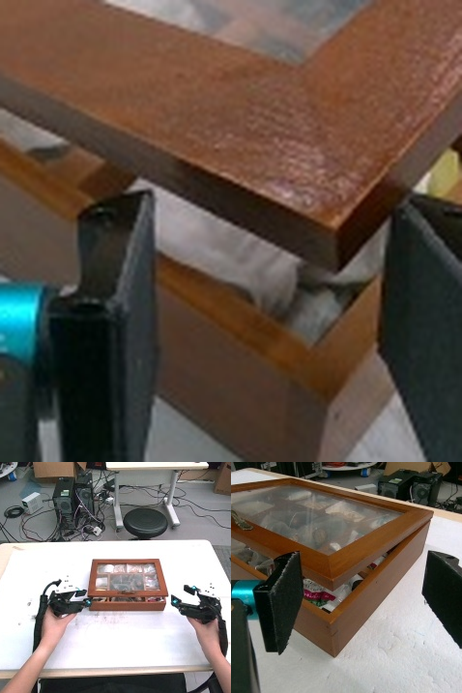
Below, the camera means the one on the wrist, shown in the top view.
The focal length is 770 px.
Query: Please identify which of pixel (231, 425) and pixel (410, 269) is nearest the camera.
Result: Pixel (410, 269)
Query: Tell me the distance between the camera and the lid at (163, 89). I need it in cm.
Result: 9.9 centimetres
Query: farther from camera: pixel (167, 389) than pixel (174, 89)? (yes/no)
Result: Yes
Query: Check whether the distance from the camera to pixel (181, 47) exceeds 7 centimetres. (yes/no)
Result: Yes
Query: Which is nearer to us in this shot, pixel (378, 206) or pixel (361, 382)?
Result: Pixel (378, 206)
